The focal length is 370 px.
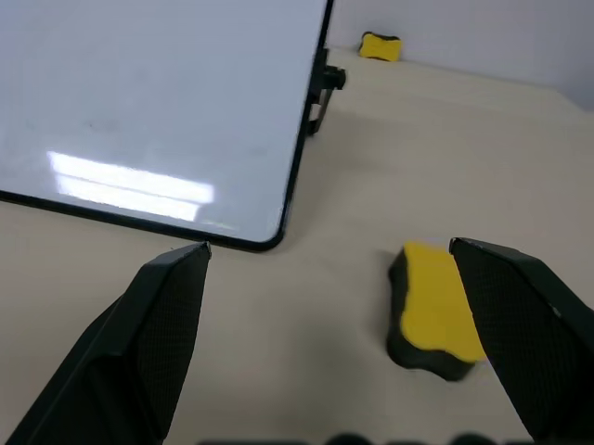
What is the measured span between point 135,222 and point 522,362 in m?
0.19

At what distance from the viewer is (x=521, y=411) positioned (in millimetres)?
74

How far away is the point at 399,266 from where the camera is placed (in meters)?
0.20

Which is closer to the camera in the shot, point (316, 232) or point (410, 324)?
point (410, 324)

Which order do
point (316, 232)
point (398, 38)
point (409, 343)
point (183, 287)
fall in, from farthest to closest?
1. point (398, 38)
2. point (316, 232)
3. point (409, 343)
4. point (183, 287)

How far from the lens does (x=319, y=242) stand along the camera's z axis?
0.709 feet

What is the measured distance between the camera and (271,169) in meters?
0.21

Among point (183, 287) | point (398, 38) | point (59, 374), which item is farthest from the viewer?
point (398, 38)

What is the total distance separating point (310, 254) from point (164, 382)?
0.466ft

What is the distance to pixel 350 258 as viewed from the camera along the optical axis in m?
0.21

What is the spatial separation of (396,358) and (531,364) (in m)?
0.10

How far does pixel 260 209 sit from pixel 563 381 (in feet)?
0.52

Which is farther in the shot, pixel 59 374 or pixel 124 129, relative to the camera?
pixel 124 129

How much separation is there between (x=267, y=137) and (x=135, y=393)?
16.4cm

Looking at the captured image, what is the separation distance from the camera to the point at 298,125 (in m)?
0.21

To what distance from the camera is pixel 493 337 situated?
0.08m

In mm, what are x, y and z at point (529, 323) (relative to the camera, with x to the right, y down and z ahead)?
(46, 20, 70)

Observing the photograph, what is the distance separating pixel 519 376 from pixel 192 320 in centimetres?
7.2

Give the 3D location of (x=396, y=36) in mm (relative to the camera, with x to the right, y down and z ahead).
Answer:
(170, -302, 592)

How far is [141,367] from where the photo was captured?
62 mm

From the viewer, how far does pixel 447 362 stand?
0.491ft

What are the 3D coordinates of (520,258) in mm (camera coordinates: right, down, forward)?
(50, 8, 79)

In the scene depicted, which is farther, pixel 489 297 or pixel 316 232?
pixel 316 232
